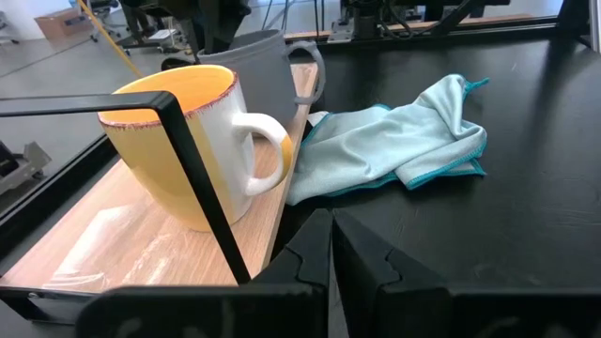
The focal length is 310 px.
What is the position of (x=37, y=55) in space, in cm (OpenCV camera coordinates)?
(-389.4, -171.5, 441.8)

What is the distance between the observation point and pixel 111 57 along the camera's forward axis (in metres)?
4.135

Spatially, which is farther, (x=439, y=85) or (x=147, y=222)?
(x=439, y=85)

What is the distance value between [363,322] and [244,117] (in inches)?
5.68

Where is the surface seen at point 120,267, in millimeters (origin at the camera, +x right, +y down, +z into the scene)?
(-134, 69, 222)

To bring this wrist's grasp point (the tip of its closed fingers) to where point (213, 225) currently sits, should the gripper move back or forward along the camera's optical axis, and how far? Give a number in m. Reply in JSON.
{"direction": "forward", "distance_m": 0.025}

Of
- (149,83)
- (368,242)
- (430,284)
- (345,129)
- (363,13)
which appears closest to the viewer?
(430,284)

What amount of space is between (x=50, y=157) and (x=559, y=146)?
9.234ft

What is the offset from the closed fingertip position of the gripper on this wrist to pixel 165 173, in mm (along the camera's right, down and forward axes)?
(-92, -19, 73)

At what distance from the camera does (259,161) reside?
1.008 ft

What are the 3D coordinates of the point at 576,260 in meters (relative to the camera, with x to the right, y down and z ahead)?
(0.205, 0.066, 0.226)

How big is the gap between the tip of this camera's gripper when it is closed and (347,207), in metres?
0.192

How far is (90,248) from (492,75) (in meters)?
0.562

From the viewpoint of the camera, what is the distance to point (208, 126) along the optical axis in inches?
6.72

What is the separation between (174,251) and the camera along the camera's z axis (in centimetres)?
22.5

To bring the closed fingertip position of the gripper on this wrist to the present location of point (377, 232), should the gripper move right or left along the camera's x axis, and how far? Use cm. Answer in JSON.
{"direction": "right", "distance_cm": 5.6}

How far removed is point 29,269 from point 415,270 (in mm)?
295

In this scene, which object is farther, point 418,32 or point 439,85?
point 418,32

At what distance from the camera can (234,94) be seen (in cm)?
18.6

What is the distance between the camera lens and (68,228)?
0.864 ft

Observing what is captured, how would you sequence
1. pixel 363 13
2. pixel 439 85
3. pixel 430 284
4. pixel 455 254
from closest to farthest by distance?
1. pixel 430 284
2. pixel 455 254
3. pixel 439 85
4. pixel 363 13

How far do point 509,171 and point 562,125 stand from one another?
117mm

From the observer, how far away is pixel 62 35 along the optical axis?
4961 mm

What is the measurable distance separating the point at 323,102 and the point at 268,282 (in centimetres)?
44.2

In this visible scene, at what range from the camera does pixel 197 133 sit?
0.169 meters

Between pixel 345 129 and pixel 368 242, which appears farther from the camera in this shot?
pixel 345 129

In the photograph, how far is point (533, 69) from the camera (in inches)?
18.59
